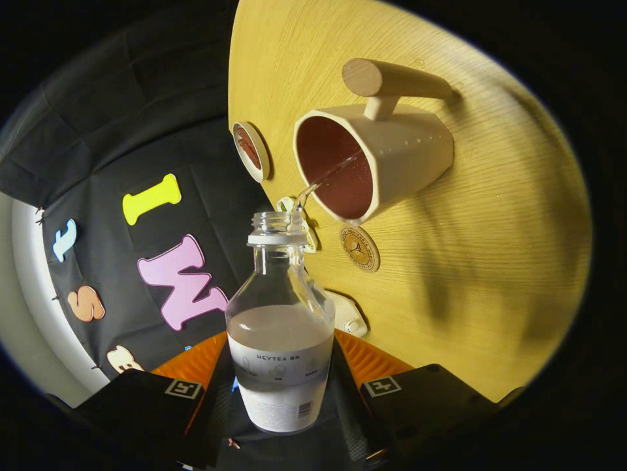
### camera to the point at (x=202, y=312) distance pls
0.653 m

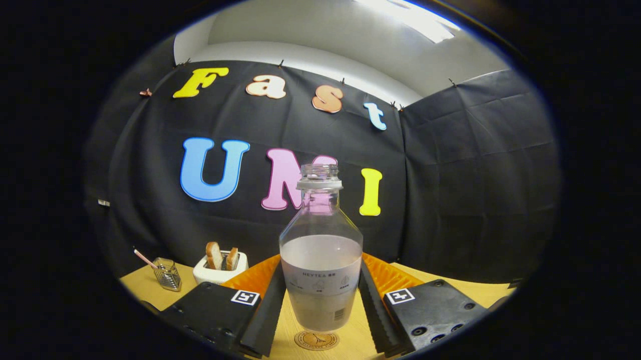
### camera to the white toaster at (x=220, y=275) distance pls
0.226 m

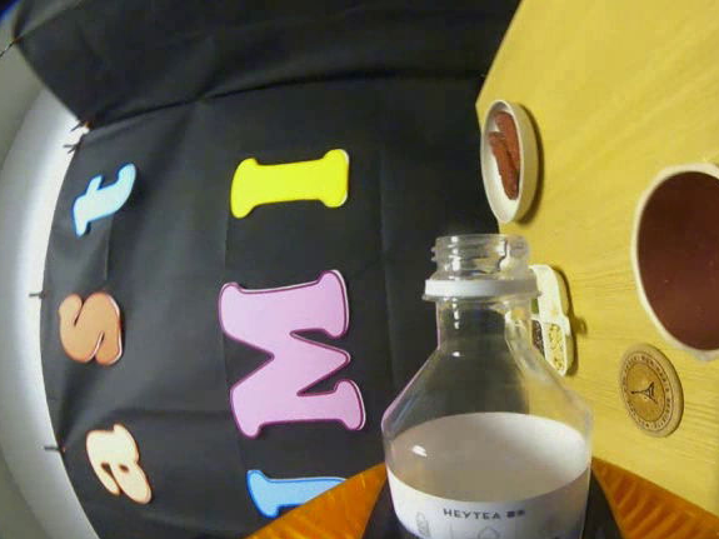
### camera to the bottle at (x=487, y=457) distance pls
0.086 m

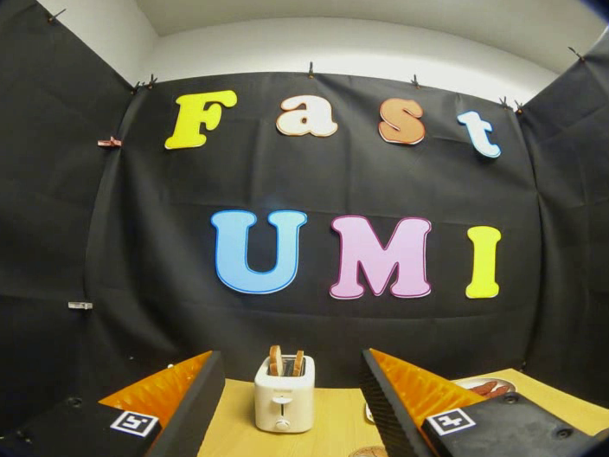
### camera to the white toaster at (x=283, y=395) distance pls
0.441 m

